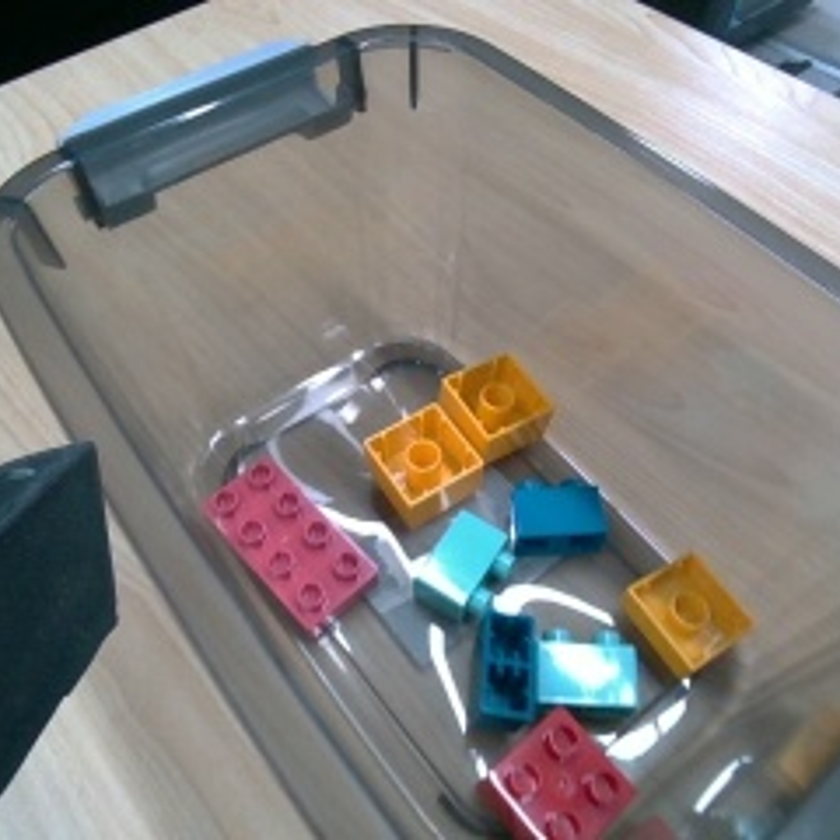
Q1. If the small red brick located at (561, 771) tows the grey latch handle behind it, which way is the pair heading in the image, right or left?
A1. Right.

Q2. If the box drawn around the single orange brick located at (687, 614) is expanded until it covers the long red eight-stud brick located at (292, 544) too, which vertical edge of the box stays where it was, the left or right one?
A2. Right.

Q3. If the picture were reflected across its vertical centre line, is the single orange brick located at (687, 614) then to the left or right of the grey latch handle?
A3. Left.

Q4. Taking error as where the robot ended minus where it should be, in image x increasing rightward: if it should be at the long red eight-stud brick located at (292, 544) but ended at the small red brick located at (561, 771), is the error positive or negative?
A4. Positive.

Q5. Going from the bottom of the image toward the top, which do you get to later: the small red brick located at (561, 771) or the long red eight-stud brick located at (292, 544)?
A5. The long red eight-stud brick.

